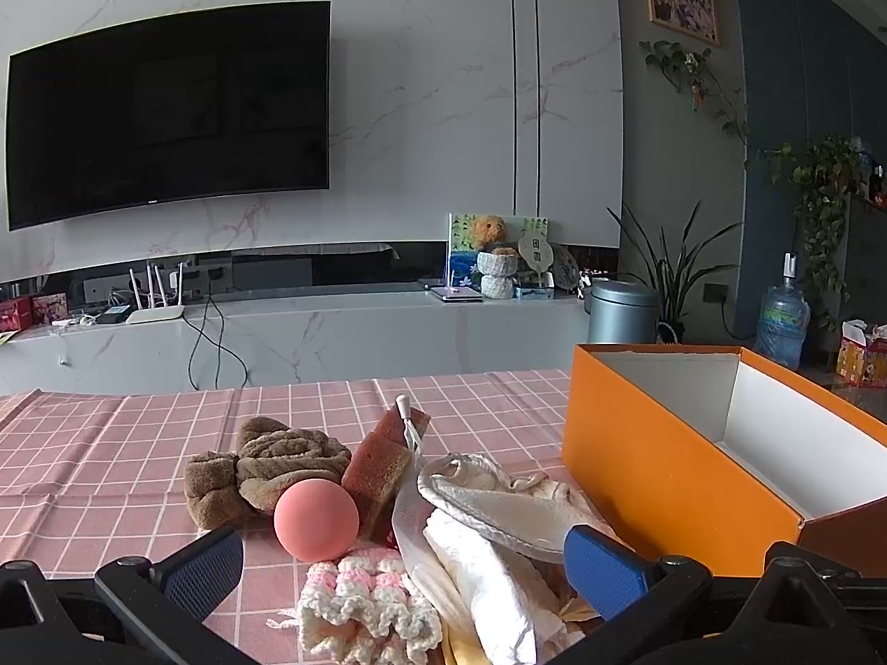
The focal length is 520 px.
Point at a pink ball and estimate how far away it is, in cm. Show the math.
Pixel: (317, 513)
Opposite edges: (274, 520), (359, 520)
Span in pixels = 359 − 274 = 85 px
True span ≈ 5.2 cm
Depth = focal length × true span ÷ span in pixels = 520 × 5.2 ÷ 85 = 31.8 cm
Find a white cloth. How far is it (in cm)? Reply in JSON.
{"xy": [514, 610], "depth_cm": 22.5}
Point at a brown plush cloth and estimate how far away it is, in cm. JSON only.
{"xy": [212, 497], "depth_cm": 35.3}
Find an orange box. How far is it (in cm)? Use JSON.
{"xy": [712, 456], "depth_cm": 26.0}
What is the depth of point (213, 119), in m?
1.432
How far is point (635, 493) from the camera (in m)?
0.352
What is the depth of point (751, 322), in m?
2.169
